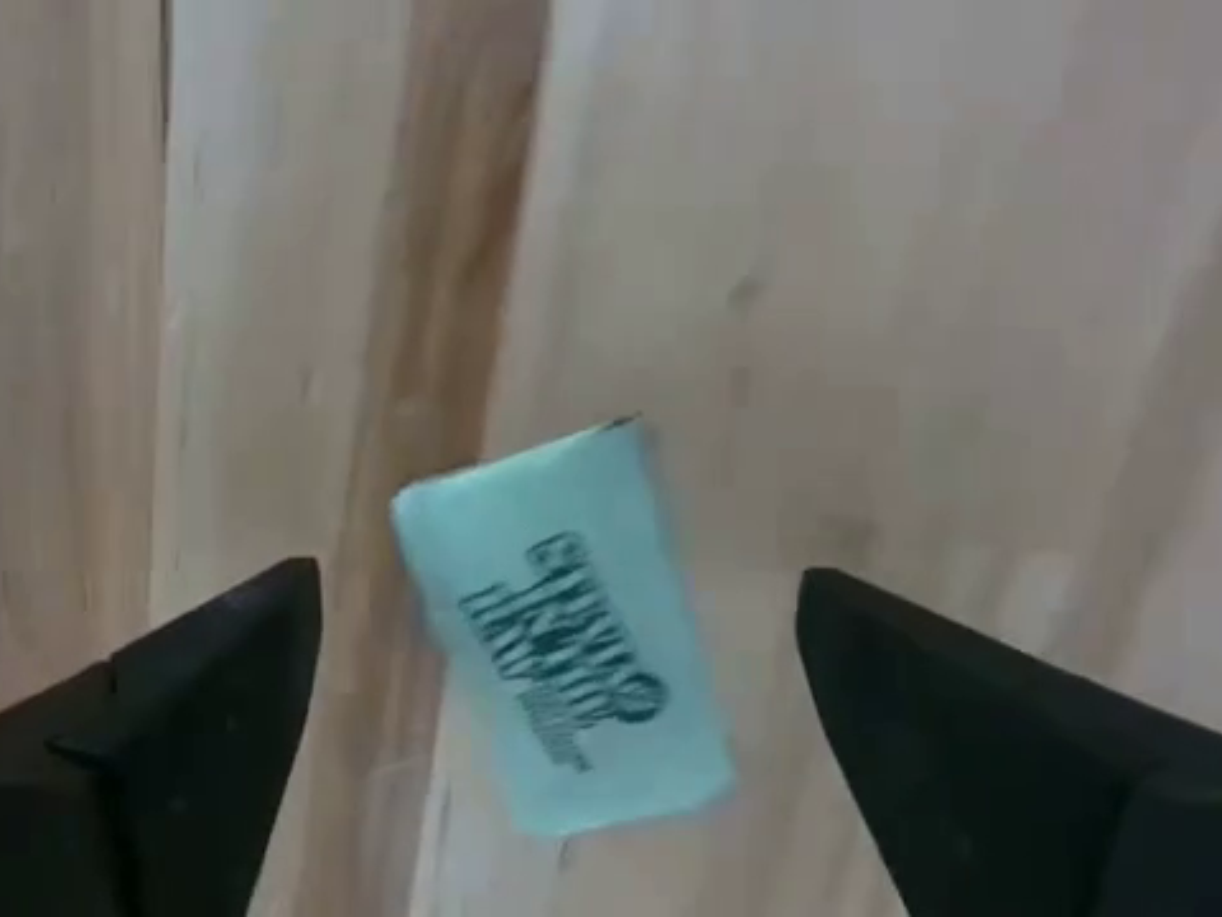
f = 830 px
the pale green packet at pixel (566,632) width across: 4 cm.
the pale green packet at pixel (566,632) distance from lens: 14 cm.
